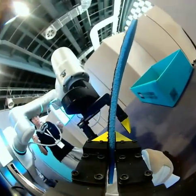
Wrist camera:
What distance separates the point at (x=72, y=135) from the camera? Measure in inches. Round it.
83 inches

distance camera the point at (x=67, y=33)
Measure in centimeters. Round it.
363 centimeters

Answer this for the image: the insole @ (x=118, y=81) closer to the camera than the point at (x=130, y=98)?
yes

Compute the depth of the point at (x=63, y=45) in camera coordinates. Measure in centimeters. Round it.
436 centimeters

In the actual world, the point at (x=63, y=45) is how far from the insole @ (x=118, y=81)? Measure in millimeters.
5868 millimeters

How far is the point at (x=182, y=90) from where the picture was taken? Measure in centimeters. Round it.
24 centimeters

